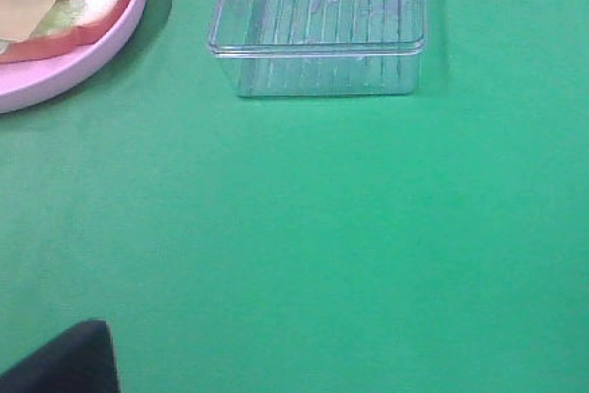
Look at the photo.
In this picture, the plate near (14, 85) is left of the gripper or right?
Hmm, left.
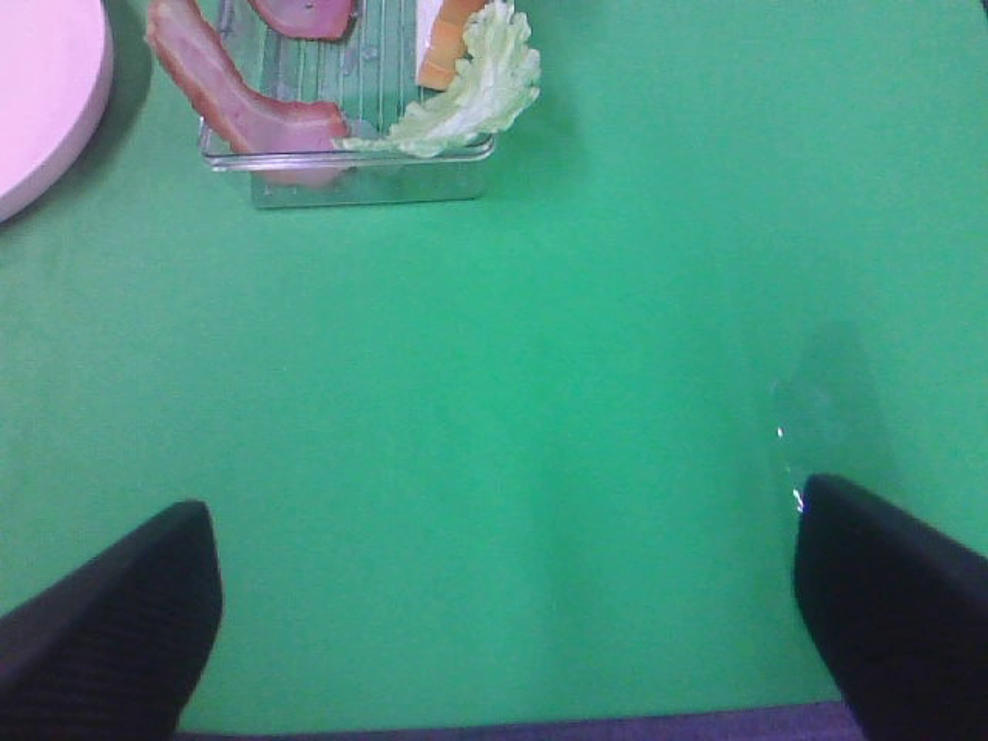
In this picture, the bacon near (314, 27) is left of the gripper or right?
Hmm, left.
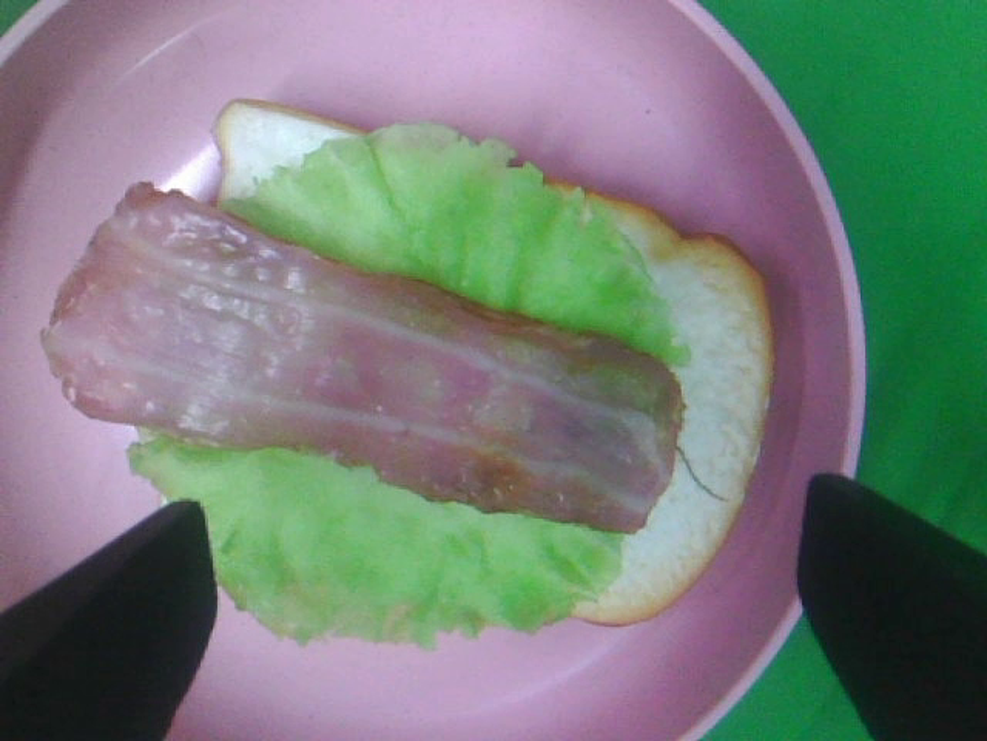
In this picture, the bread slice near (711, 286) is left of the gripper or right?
Hmm, right.
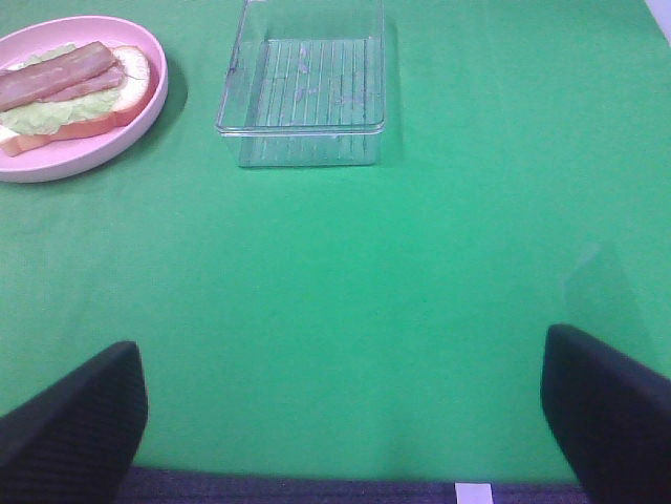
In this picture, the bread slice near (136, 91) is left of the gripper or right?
Hmm, left.
